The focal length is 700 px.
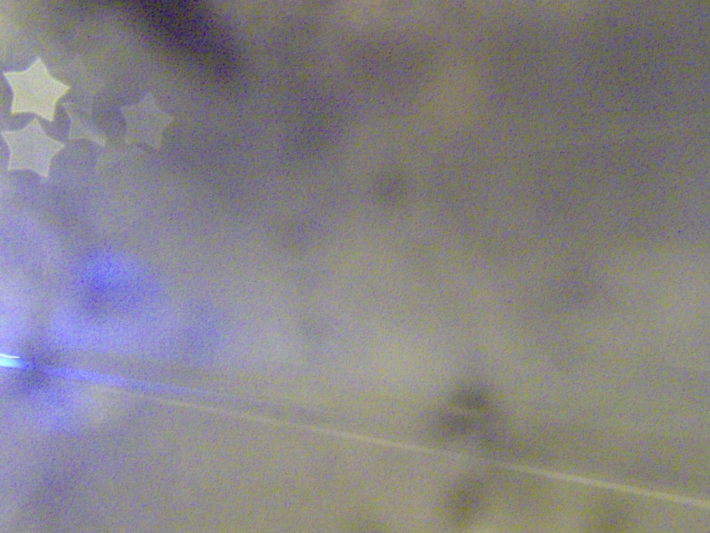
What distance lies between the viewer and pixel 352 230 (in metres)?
8.58

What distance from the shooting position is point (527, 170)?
23.1ft

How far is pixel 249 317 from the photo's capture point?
32.1 ft

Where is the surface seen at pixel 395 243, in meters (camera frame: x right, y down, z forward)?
(0.47, -0.25, 8.17)

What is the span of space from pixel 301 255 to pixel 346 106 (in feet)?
6.43

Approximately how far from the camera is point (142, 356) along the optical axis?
36.8ft

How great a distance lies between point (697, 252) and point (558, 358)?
1.57 metres

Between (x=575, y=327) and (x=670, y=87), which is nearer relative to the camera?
(x=670, y=87)

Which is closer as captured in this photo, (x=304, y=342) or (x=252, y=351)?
(x=304, y=342)

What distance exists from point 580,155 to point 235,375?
17.5 ft

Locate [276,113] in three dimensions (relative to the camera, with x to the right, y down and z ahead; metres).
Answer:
(-1.04, -1.96, 9.24)

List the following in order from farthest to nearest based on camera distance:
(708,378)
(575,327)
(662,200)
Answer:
1. (575,327)
2. (662,200)
3. (708,378)

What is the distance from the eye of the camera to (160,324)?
11.2m

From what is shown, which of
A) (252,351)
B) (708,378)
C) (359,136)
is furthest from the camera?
(252,351)

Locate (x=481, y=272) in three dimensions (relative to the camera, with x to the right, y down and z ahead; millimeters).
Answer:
(1329, 59, 7413)

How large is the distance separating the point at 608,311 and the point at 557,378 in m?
0.78

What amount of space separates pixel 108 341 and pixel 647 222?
906 cm

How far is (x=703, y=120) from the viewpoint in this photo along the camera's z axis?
5.99m

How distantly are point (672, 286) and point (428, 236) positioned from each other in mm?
2665

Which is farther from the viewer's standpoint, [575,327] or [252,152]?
[252,152]

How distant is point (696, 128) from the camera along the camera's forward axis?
5.99 meters

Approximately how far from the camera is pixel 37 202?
1401cm

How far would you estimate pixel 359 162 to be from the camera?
8500 millimetres
